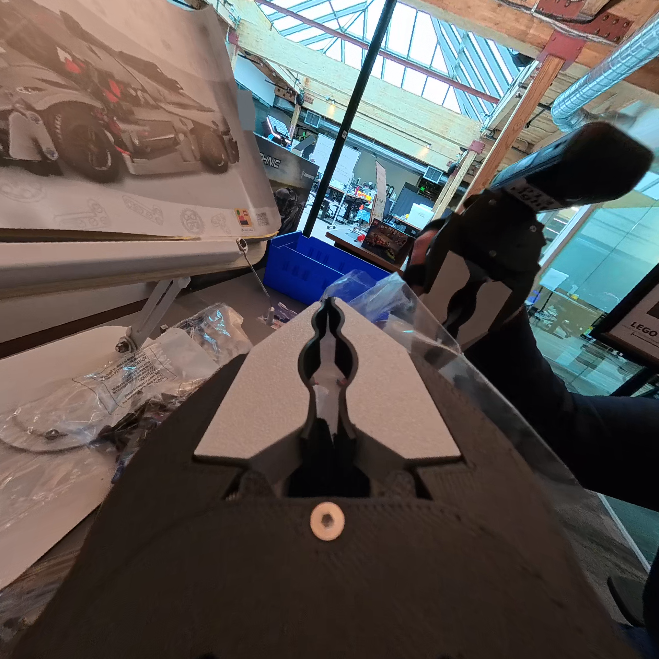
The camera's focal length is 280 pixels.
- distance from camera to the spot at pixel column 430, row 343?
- It's roughly 14.9 cm from the lens.
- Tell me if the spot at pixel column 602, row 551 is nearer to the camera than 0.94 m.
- No.
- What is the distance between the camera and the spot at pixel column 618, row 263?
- Somewhere near 311.6 cm.
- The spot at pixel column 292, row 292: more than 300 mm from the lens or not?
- Yes.
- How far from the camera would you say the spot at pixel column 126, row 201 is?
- Its depth is about 16.0 cm.
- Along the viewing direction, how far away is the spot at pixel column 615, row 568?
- I'd estimate 131.3 cm.
